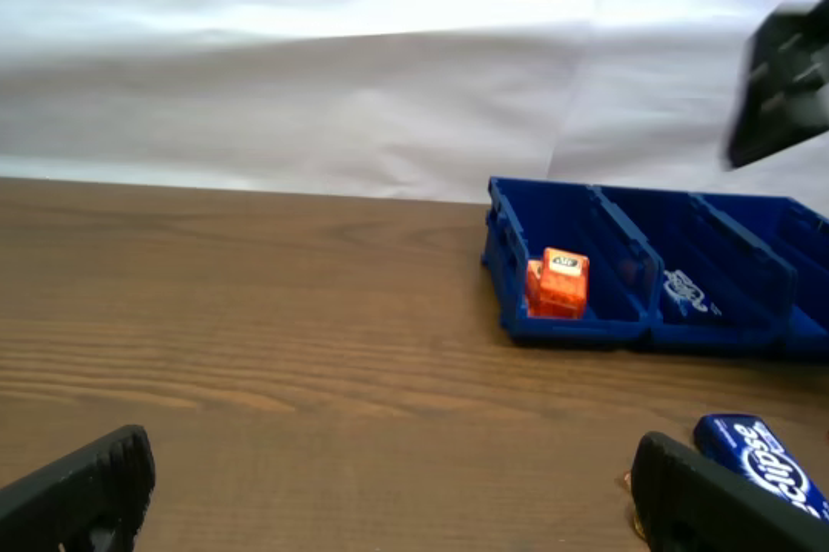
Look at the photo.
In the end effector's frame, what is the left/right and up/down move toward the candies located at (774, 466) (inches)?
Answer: 8.3 right, 5.7 down
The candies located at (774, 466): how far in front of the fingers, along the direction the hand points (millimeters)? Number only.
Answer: 143
